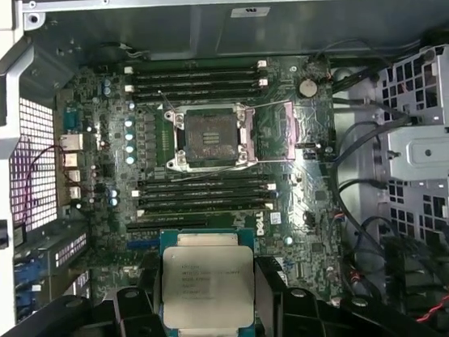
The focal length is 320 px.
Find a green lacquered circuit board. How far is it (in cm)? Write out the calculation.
Position in the image: (133, 197)
Opposite edges: (79, 187), (325, 177)
Apparent span = sqrt((325 - 79)^2 + (187 - 177)^2) = 246 px
Actual span ≈ 28.0 cm
Depth = focal length * actual span / apparent span = 320 * 28.0 / 246 = 36.4 cm
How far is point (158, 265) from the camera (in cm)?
13.8
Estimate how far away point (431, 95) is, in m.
0.302
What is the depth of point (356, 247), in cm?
36.3
